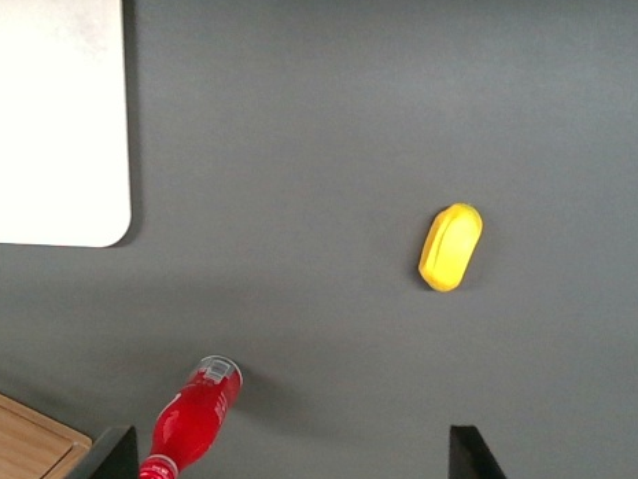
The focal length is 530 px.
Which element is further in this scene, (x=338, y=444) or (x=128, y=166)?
(x=338, y=444)

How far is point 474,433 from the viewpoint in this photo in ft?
0.424

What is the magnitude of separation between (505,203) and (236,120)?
0.270 meters

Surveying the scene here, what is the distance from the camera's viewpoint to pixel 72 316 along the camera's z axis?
55.6 centimetres

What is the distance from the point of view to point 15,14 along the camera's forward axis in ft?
1.637

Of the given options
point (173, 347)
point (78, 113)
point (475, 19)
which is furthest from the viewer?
point (173, 347)

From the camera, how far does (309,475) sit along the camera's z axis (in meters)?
0.575

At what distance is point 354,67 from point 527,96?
0.162m

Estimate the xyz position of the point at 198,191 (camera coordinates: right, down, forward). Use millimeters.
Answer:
(-119, -47, 523)

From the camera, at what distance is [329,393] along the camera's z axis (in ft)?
1.822

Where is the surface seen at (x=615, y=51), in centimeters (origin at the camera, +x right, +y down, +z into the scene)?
(26.8, -17.0, 47.8)

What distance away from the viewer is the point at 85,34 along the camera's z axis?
19.63 inches

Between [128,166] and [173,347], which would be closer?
[128,166]

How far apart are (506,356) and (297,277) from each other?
22.9 cm

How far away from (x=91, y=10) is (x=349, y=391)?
45.0 cm

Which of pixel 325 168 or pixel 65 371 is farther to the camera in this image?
pixel 65 371

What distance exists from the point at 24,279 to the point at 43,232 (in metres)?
0.058

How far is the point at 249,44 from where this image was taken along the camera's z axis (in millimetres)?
494

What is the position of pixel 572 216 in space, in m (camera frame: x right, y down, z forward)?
(0.244, -0.022, 0.507)

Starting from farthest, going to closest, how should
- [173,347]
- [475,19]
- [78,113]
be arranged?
[173,347], [78,113], [475,19]

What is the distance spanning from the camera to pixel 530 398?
0.544 metres

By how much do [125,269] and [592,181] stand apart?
46.8 cm

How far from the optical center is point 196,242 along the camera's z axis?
533mm
